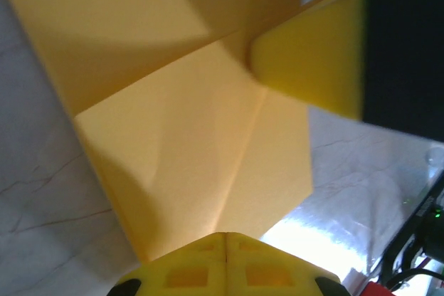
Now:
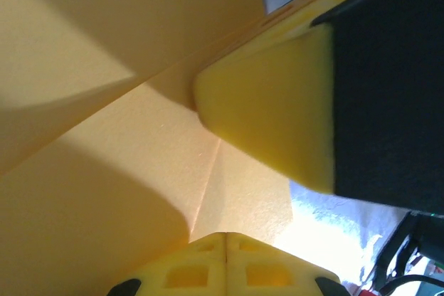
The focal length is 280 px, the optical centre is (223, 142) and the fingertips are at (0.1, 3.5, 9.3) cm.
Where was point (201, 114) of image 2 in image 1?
[255, 70]
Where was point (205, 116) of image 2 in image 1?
[259, 70]
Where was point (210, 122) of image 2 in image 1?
[263, 74]
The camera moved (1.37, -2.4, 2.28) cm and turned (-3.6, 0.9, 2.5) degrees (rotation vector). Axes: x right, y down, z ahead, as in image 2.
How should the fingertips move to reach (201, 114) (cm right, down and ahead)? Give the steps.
In image 1: (255, 70)
Lens distortion: small
Corrected for the turn = (255, 70) rotated by (3.6, -0.9, -2.5) degrees = (247, 50)
Parallax in y = 50 - 114 = -64 px
Pixels from centre = 50 - 142 = -92 px
Depth = (focal length · move down - pixels from centre · move ahead) / parallax = (280 · (-2.4) - (-92) · 2.28) / (-64) = (-672 - (-209.76)) / (-64) = -462.24 / (-64) = 7.2 cm
Right of the camera = (x - centre x) · depth / focal length = (201 - 223) · 7.2 / 280 = -0.6 cm
Down from the camera = (y - centre y) · depth / focal length = (114 - 142) · 7.2 / 280 = -0.7 cm
Offset = (right, down, depth) - fingertips = (-0.6, -0.7, 7.2) - (0.1, 3.5, 9.3) = (-0.7, -4.2, -2.1) cm
Between the fingers? no
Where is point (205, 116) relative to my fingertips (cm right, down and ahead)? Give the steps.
In image 1: (259, 70)
Lens distortion: small
Corrected for the turn = (259, 70) rotated by (3.6, -0.9, -2.5) degrees = (252, 50)
Parallax in y = 50 - 116 = -66 px
Pixels from centre = 50 - 142 = -92 px
Depth = (focal length · move down - pixels from centre · move ahead) / parallax = (280 · (-2.4) - (-92) · 2.28) / (-66) = (-672 - (-209.76)) / (-66) = -462.24 / (-66) = 7.0 cm
Right of the camera = (x - centre x) · depth / focal length = (205 - 223) · 7.0 / 280 = -0.5 cm
Down from the camera = (y - centre y) · depth / focal length = (116 - 142) · 7.0 / 280 = -0.7 cm
Offset = (right, down, depth) - fingertips = (-0.5, -0.7, 7.0) - (0.1, 3.5, 9.3) = (-0.6, -4.2, -2.3) cm
Between the fingers? no
